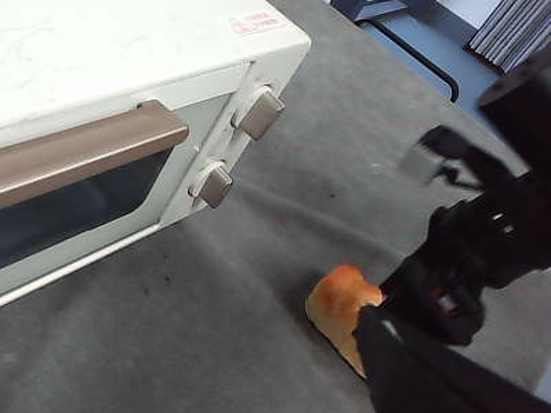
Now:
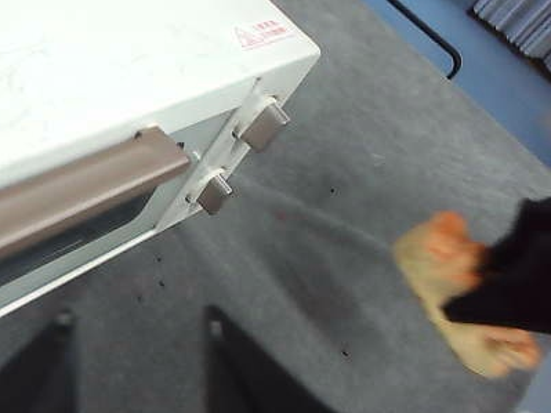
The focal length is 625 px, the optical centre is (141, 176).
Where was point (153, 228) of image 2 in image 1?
[158, 222]
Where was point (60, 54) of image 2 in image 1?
[65, 31]
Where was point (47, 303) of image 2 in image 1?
[55, 292]
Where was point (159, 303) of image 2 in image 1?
[165, 295]
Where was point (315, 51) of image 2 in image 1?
[305, 41]
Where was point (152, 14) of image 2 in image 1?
[151, 2]
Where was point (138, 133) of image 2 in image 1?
[139, 105]
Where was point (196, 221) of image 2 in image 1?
[199, 220]
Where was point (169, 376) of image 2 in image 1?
[176, 364]
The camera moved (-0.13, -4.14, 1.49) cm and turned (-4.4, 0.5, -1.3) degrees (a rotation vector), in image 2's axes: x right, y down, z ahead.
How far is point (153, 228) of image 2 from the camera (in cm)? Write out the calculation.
Same point in image 1: (158, 222)
Lens distortion: small
Corrected for the turn = (158, 222) rotated by (4.4, -0.5, 1.3) degrees = (152, 174)
Parallax in y = 174 - 228 = -54 px
Pixels from centre = 174 - 176 = -2 px
Depth = (focal length · move down - pixels from centre · move ahead) / parallax = (625 · (-4.14) - (-2) · 1.49) / (-54) = (-2587.5 - (-2.98)) / (-54) = -2584.52 / (-54) = 47.9 cm
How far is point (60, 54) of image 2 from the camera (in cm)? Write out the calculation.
Same point in image 1: (65, 31)
Lens distortion: small
Corrected for the turn = (65, 31) rotated by (4.4, -0.5, 1.3) degrees = (62, -23)
Parallax in y = -23 - 54 = -77 px
Pixels from centre = -23 - 176 = -199 px
Depth = (focal length · move down - pixels from centre · move ahead) / parallax = (625 · (-4.14) - (-199) · 1.49) / (-77) = (-2587.5 - (-296.51)) / (-77) = -2290.99 / (-77) = 29.8 cm
